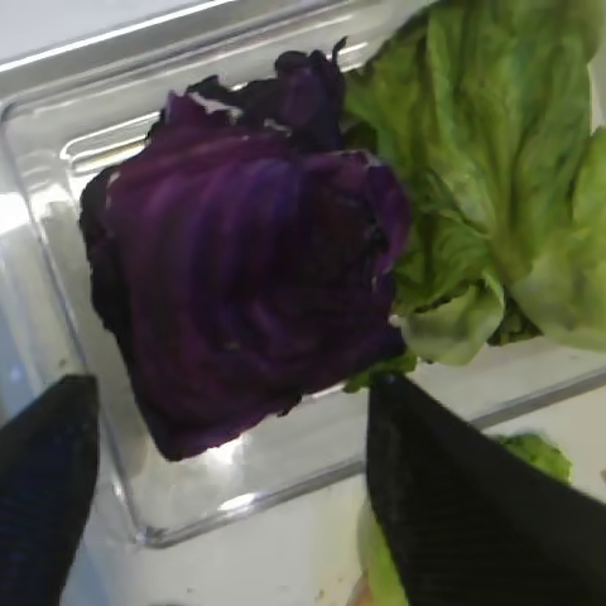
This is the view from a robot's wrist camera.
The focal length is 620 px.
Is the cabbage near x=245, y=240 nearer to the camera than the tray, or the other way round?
cabbage
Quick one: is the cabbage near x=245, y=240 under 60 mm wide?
No
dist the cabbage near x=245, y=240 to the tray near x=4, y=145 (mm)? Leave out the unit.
97
